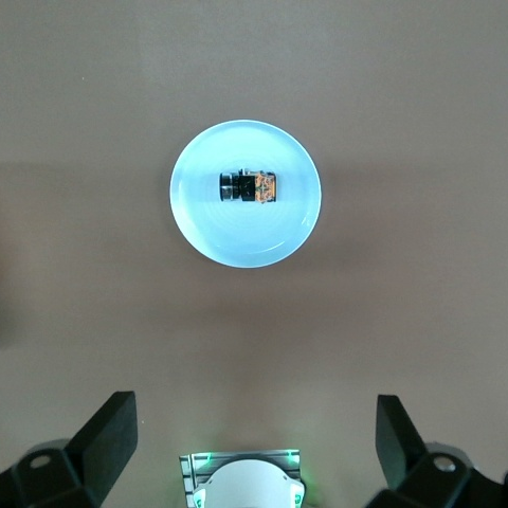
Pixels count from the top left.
what sideways move puts the gripper in line with the blue plate located at [238, 233]? Answer: left by 1.9 inches
How far ahead of the fingertips, in the direction they point, is the blue plate located at [238, 233]? Answer: 14.9 inches
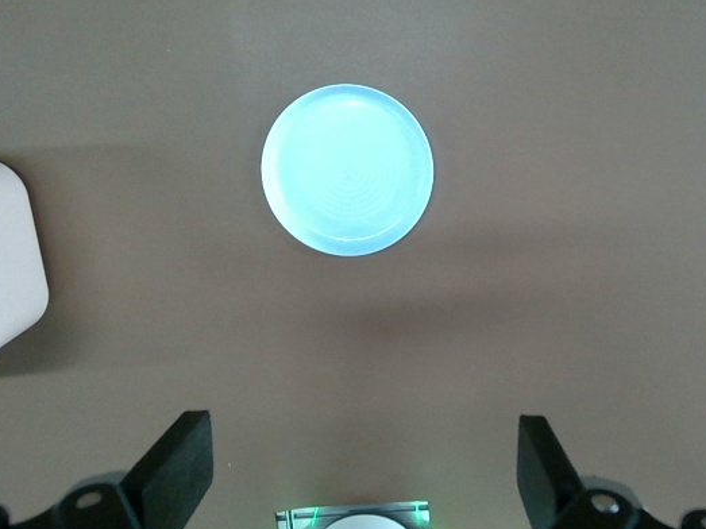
what sideways move puts the gripper in line with the blue plate located at [348, 161]? Answer: left by 1.8 inches
How far ahead of the fingertips, in the direction they point, is the blue plate located at [348, 161]? Answer: 16.7 inches
